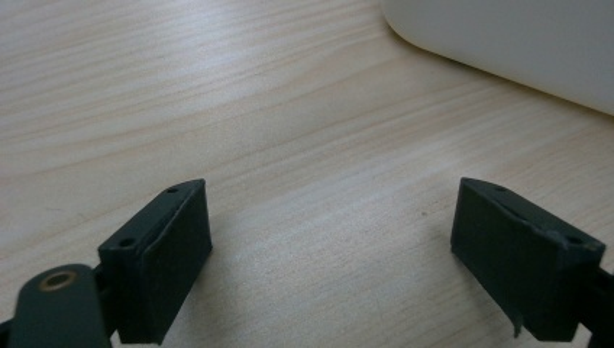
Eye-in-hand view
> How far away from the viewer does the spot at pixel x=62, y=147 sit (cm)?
~12.0 cm
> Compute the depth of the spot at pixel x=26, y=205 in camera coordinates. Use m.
~0.109 m
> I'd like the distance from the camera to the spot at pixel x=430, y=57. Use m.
~0.148 m
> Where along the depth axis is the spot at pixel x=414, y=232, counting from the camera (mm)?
~105 mm
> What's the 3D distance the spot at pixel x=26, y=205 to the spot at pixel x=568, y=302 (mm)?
~157 mm
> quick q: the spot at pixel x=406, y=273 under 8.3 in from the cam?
yes
